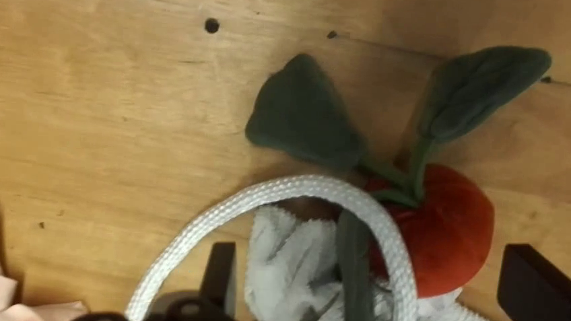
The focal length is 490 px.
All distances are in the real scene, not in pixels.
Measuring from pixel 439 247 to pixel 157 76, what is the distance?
20.7cm

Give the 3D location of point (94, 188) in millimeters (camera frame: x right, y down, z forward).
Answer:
(-132, 20, 337)

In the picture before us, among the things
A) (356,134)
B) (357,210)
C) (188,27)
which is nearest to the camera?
(357,210)

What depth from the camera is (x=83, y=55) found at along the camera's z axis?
327 mm

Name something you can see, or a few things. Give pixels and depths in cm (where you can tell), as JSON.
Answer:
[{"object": "rope", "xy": [308, 185]}, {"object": "white cloth", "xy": [285, 270], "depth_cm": 30.8}, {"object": "plush toy", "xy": [450, 236], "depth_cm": 27.7}]

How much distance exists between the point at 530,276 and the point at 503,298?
21 mm

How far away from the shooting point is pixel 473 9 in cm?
32.4

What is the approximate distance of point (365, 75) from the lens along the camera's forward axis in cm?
32.9

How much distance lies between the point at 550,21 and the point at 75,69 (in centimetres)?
30.9

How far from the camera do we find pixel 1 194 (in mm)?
338

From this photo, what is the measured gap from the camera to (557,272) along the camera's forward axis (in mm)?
135

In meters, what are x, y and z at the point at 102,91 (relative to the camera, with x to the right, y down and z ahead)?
(-0.122, -0.045, 0.329)

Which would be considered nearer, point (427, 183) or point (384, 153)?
point (427, 183)

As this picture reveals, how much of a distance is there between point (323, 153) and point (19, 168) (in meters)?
0.208

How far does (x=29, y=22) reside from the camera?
0.324 meters

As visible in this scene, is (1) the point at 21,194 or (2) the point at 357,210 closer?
(2) the point at 357,210

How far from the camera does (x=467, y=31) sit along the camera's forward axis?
326 millimetres

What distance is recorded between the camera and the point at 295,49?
0.327 m
